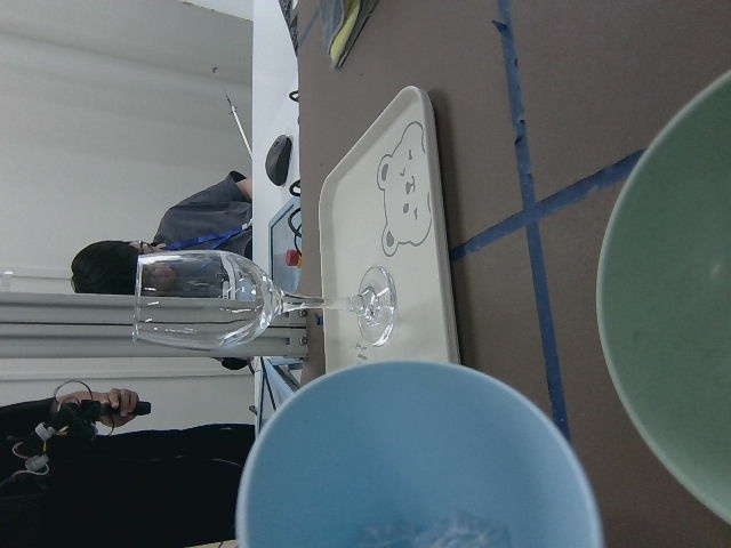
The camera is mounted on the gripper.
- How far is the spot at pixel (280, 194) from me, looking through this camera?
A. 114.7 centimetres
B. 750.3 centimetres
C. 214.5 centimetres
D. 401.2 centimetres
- A
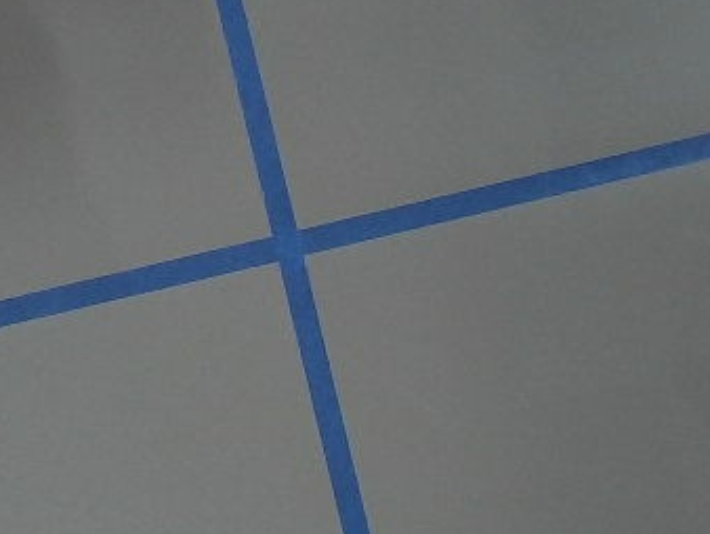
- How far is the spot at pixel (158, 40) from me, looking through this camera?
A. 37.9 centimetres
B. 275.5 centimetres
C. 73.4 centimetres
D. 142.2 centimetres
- A
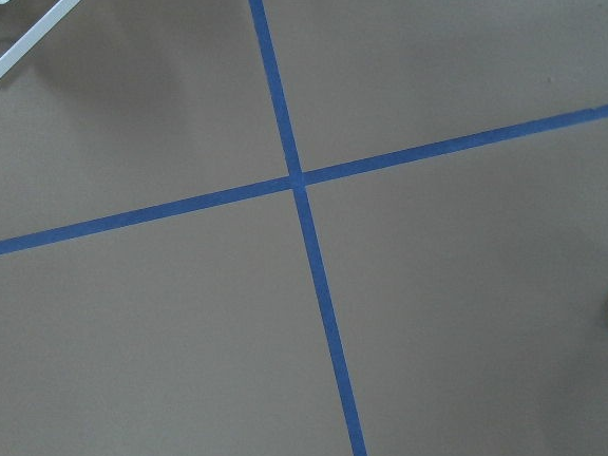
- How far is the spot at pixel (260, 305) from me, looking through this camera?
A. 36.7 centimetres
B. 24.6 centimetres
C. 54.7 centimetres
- A
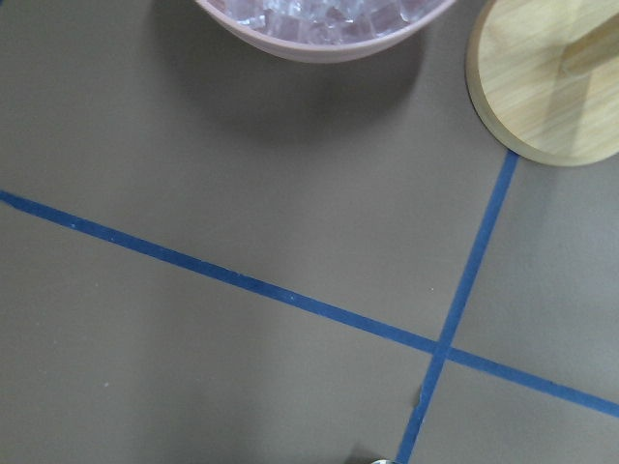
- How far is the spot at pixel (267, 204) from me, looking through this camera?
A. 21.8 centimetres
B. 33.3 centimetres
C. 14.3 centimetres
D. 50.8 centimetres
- B
